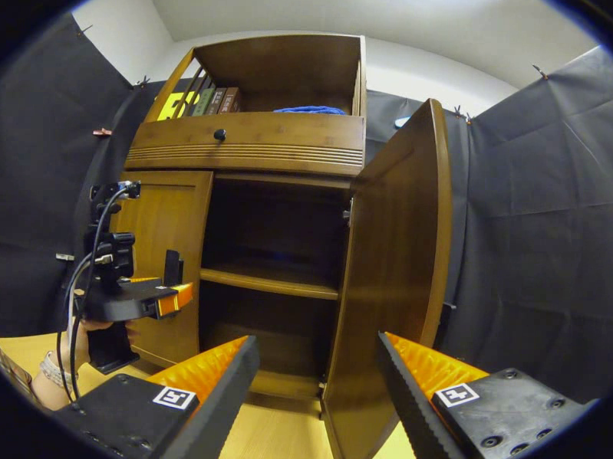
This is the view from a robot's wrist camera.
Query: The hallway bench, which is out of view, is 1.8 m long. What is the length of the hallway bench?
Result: The hallway bench is 1.8 m long.
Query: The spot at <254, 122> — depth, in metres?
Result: 0.462
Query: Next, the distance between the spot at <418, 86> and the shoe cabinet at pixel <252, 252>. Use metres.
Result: 1.505
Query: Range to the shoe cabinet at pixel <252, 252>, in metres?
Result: 0.767
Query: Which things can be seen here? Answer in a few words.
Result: Wooden cabinet, books, blue item, gripper devices, dark sheets, floor.
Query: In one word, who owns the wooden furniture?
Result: Unknown
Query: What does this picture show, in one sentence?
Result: A gripper's camera looks at a brown wooden cabinet with its right door open, in a space hung with dark sheets, while another gripper device is held up at the left.
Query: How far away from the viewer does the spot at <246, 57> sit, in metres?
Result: 0.663
